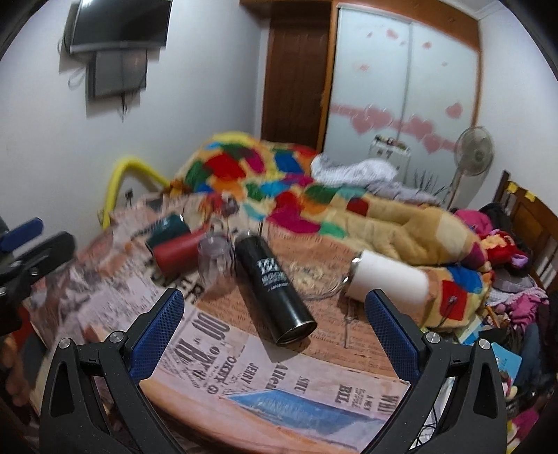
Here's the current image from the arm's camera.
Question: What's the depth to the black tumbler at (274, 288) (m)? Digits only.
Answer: 0.293

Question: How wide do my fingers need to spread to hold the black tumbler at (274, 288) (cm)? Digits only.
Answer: 5.6

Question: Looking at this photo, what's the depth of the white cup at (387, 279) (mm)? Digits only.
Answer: 289

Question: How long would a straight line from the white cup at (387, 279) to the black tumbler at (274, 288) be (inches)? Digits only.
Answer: 6.8

